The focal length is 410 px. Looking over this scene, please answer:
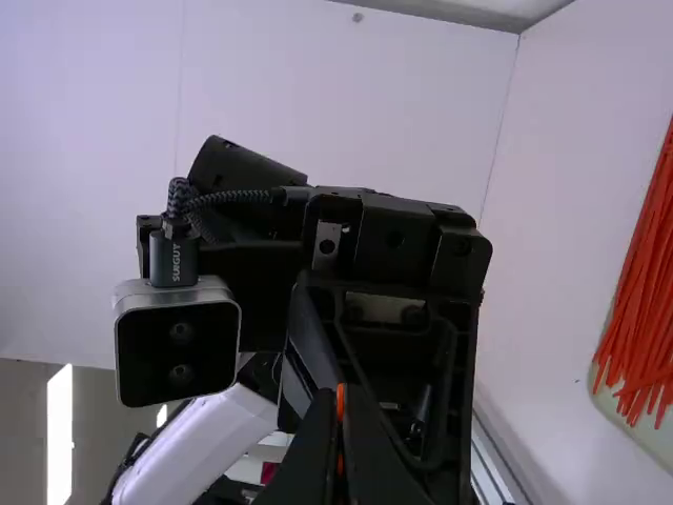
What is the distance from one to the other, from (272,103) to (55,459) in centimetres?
305.4

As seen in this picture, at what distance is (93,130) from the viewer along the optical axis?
2.490 feet

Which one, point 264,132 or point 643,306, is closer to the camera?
point 643,306

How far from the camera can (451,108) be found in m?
0.78

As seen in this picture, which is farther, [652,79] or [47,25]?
[47,25]

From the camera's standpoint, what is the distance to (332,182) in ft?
2.63

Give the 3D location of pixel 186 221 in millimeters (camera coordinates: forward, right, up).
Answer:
(142, -52, 12)

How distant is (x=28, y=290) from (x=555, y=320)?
951 millimetres

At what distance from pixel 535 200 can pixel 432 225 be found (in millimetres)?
564

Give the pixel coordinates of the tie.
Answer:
(339, 398)

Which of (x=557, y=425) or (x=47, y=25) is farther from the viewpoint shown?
(x=47, y=25)

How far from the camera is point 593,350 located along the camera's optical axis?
0.47 m

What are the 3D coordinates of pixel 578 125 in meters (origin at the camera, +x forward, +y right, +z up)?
(0.553, 0.326, 0.178)

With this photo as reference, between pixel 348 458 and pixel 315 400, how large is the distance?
21 millimetres

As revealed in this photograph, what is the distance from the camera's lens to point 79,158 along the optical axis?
2.520 ft

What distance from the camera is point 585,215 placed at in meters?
0.52

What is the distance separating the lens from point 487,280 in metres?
0.77

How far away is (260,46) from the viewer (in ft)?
2.43
